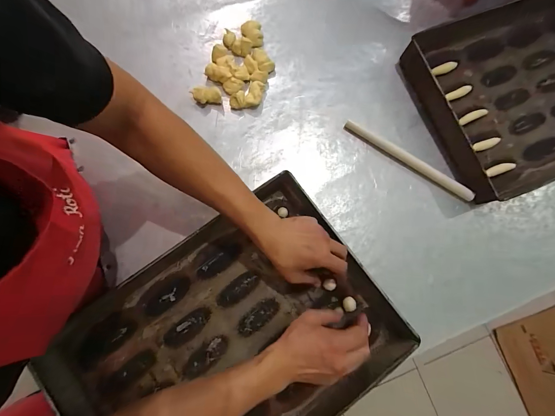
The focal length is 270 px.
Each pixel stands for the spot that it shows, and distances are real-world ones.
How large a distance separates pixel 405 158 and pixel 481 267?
24.7 centimetres

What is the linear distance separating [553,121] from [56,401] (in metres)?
1.063

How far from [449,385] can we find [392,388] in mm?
283

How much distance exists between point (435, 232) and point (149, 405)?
0.541m

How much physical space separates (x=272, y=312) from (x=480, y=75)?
665 millimetres

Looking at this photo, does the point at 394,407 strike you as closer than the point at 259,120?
No

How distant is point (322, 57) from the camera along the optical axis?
60.3 centimetres

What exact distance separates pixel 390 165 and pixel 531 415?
1.586 meters

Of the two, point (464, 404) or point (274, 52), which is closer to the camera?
point (274, 52)

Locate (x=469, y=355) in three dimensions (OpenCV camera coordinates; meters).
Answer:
(0.950, 0.729, 1.337)

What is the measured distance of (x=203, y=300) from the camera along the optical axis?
48.8 cm

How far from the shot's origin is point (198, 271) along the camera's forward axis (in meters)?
0.496

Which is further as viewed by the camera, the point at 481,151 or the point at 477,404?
the point at 477,404

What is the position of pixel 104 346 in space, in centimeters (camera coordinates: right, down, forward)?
(-29.4, 23.6, 46.0)

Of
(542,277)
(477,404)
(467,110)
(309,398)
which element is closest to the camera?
(309,398)

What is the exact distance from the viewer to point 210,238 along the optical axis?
0.508 m

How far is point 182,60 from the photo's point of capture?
1.922 feet

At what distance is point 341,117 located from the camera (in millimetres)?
559

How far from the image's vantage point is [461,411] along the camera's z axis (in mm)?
1229

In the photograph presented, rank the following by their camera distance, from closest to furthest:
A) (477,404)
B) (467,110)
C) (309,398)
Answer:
(309,398) → (467,110) → (477,404)

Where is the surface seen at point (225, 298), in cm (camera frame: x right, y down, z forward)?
(-9.5, 16.4, 49.1)

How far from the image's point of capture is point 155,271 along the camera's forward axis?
0.490 meters

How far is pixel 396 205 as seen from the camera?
535 millimetres
